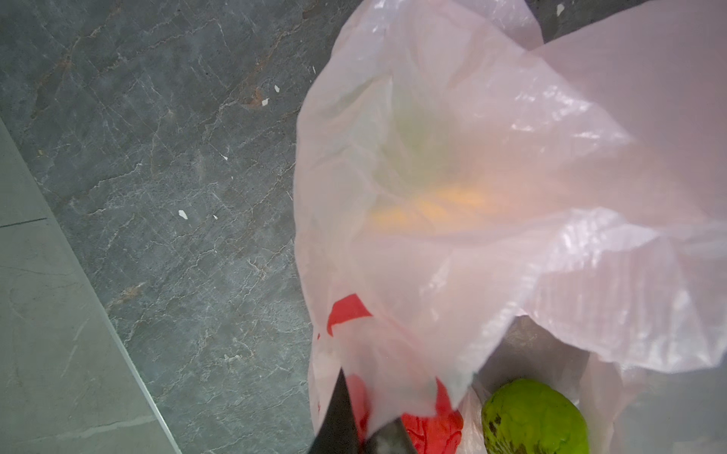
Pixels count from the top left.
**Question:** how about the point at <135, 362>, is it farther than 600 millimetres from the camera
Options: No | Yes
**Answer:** No

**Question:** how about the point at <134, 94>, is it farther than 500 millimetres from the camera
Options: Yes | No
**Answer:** No

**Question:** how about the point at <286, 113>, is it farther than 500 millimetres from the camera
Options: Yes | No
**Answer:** No

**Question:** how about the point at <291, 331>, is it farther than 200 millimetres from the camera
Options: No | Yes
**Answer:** Yes

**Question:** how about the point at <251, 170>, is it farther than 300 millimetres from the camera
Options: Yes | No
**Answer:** No

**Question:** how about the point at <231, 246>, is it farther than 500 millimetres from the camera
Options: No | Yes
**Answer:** No

